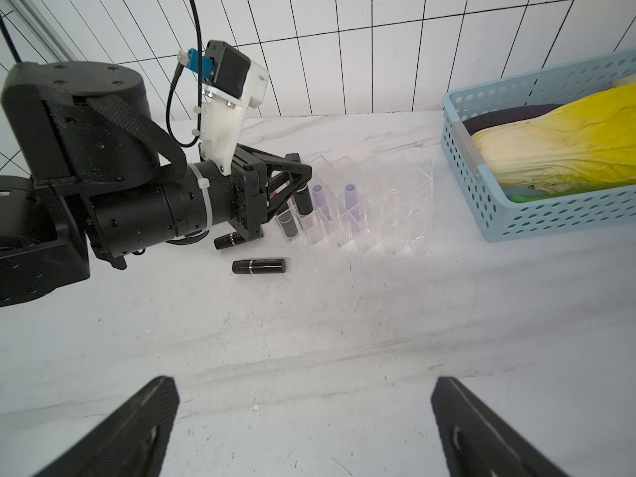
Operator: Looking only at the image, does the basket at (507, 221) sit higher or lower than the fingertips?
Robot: Higher
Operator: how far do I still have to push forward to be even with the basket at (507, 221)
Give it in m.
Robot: Roughly 0.221 m
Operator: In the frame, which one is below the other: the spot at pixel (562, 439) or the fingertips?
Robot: The spot at pixel (562, 439)
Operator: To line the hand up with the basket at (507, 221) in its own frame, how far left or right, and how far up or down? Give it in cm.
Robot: Right 23.1 cm, then down 3.2 cm
